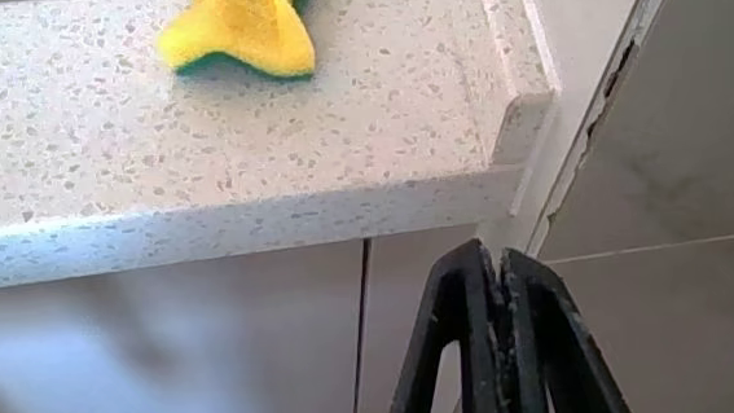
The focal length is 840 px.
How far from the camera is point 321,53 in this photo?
13.50 inches

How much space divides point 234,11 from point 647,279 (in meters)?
0.246

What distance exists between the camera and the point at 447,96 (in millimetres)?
333

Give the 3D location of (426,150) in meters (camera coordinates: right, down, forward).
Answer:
(0.023, -0.020, 0.322)

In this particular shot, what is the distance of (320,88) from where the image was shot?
33.5 cm

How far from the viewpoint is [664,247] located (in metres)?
0.383

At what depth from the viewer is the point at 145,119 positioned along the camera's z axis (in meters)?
0.328

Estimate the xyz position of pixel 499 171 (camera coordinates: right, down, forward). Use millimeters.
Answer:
(52, -13, 324)

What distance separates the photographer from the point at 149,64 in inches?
13.37

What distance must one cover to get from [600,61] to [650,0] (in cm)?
3.5

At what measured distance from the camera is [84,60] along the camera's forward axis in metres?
0.340

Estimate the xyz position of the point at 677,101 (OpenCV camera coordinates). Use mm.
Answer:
(101, -33, 267)

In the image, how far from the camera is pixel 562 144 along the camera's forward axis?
29.4 centimetres

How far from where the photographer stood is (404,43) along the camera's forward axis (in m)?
0.345

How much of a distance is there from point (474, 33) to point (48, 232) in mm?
174
